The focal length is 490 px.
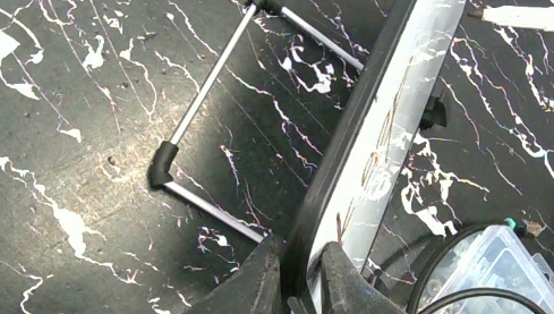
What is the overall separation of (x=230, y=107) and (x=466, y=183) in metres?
0.203

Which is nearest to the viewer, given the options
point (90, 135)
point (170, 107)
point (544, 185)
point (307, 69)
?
point (90, 135)

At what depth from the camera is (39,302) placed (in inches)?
10.17

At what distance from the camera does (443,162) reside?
1.263 feet

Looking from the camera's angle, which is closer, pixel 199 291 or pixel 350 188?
pixel 350 188

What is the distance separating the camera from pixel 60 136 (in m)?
0.280

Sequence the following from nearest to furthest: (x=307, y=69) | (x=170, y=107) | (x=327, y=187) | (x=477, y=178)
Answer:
(x=327, y=187) → (x=170, y=107) → (x=307, y=69) → (x=477, y=178)

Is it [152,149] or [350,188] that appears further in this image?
[152,149]

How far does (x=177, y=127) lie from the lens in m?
0.306

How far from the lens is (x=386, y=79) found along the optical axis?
0.444 ft

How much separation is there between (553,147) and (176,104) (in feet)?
1.137

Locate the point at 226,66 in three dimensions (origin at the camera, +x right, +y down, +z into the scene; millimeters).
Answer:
(-33, -59, 327)

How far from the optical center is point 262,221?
1.035 ft

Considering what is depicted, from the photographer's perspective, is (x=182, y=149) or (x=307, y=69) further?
(x=307, y=69)

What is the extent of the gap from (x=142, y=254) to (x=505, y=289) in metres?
0.245

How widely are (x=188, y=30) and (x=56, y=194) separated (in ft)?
0.426

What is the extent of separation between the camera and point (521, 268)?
1.106 ft

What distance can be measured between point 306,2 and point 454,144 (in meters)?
0.163

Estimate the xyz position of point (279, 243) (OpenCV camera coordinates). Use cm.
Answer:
(0.1, 2.4, 13.4)

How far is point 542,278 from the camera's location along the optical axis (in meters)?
0.342

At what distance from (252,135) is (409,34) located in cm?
19.0

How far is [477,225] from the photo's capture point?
0.353 m

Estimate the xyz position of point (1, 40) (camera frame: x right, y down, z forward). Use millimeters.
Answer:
(-149, -63, 279)
